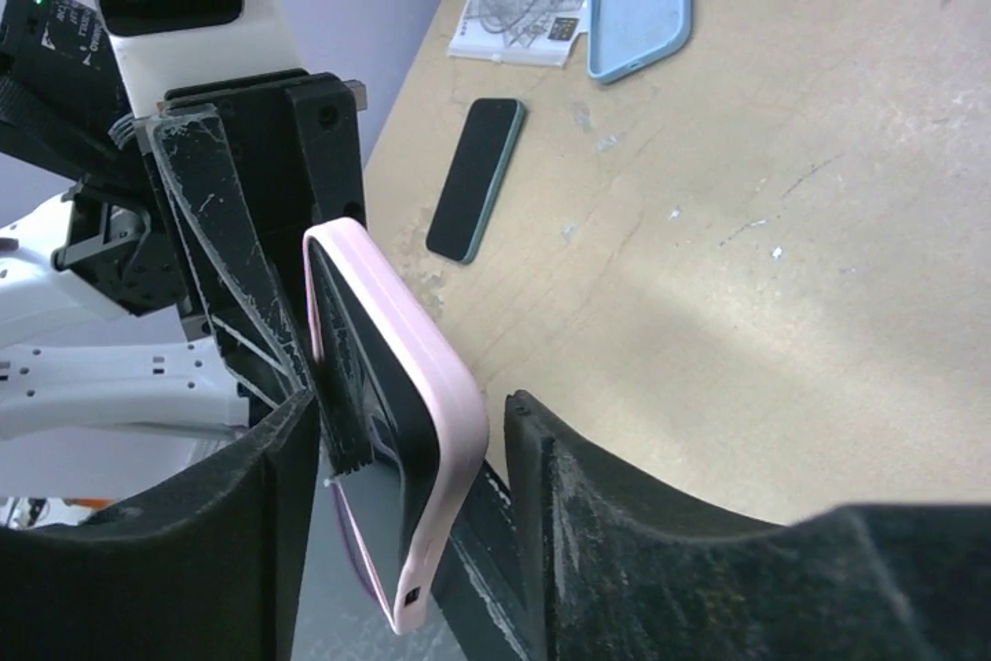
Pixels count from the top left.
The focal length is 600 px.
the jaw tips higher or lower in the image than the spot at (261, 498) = Higher.
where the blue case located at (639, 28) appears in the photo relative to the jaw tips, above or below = Above.
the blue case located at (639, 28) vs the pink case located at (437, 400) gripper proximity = The pink case.
